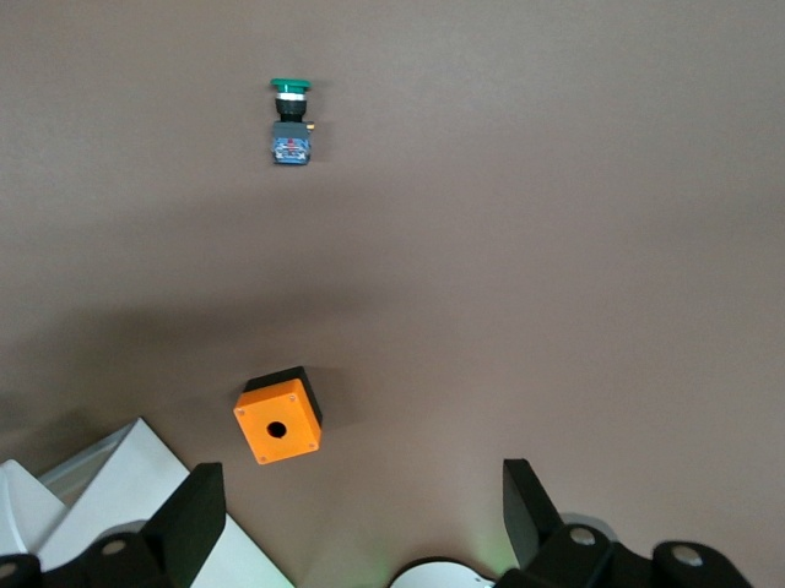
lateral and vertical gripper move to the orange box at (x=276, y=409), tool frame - 11.4 centimetres left, then 10.3 centimetres down
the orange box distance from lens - 51.3 centimetres
